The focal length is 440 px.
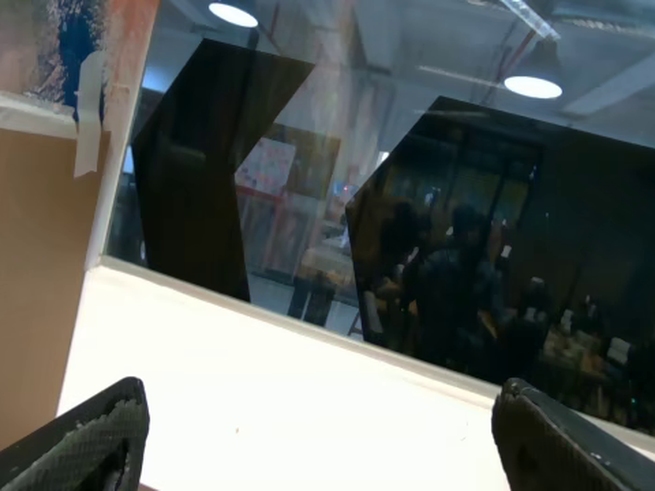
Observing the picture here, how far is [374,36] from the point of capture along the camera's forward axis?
0.710 m

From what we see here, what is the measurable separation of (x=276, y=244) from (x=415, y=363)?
30.7cm

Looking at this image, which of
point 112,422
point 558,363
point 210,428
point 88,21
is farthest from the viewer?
point 210,428

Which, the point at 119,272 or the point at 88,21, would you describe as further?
the point at 119,272

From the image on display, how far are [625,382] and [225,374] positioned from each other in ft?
2.128

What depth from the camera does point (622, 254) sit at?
685 mm

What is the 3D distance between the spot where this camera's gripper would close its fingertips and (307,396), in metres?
0.683

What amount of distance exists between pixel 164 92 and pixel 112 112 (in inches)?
3.76

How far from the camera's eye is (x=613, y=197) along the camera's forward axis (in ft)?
2.231

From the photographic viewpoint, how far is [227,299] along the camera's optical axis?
0.774 m

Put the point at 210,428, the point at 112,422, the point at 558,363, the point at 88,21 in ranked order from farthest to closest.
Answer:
the point at 210,428 → the point at 558,363 → the point at 88,21 → the point at 112,422

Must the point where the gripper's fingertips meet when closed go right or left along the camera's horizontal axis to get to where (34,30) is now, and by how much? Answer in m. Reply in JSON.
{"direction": "left", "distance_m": 0.373}

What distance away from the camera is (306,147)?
742 millimetres

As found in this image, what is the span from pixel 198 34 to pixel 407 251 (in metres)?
0.512

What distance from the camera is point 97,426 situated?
2.96 inches

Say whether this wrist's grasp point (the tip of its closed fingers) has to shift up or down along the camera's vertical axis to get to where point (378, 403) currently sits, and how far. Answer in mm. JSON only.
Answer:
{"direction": "down", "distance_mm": 223}

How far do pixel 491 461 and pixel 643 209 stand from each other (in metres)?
0.455

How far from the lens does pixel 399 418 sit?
721mm

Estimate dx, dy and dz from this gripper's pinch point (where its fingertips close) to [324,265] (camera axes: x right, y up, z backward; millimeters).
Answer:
(-3, 0, -659)

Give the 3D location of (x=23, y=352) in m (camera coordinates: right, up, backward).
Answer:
(-0.484, -0.171, -0.690)

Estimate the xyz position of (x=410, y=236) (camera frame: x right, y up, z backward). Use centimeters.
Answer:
(13.5, 1.5, -73.0)

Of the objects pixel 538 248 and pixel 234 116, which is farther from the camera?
pixel 234 116

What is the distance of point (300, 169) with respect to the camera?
74.7cm

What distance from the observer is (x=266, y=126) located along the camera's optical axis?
0.749m

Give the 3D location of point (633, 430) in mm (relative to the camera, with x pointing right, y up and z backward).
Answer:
(486, -293, -704)

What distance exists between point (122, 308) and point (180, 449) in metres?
0.274
